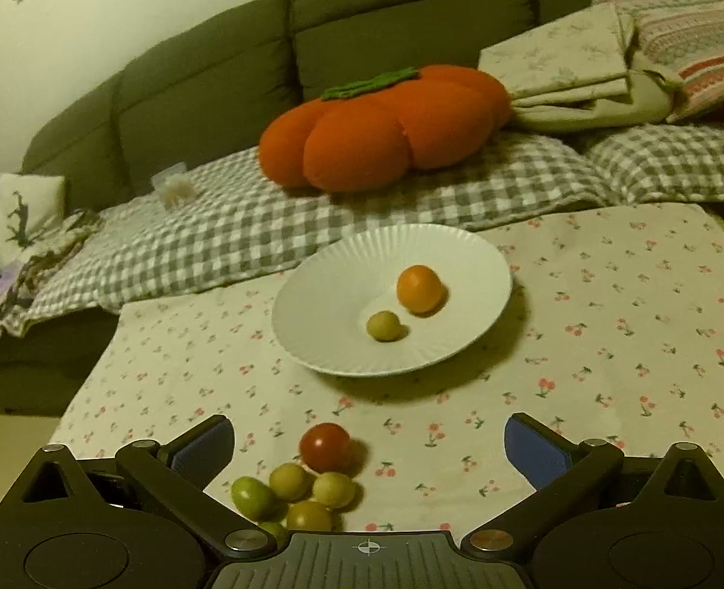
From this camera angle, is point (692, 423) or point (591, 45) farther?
point (591, 45)

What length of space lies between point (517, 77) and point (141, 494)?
0.74 m

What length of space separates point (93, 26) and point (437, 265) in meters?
1.52

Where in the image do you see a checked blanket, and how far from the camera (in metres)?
(257,222), 0.546 metres

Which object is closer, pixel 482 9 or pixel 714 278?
pixel 714 278

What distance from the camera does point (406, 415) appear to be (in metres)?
0.30

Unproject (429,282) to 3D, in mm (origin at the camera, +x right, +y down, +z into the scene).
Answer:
(60, -11, 366)

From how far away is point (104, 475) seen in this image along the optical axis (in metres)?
0.07

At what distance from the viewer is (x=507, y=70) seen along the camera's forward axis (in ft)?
2.10

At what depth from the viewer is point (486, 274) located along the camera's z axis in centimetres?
36.2

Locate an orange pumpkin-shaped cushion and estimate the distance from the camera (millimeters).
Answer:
(386,126), 457 millimeters

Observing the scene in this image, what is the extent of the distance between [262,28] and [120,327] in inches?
32.43

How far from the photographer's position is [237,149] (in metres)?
0.99

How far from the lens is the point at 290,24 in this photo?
904 mm

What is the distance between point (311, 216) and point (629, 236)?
37.9 centimetres

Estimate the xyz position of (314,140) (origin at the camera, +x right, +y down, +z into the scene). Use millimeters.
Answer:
(-57, -187, 481)

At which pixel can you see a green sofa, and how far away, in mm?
(402, 31), 824 mm

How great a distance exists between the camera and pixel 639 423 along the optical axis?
0.23 meters

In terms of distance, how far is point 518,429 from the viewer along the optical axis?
11.4 cm

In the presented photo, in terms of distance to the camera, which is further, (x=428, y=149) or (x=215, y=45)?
(x=215, y=45)
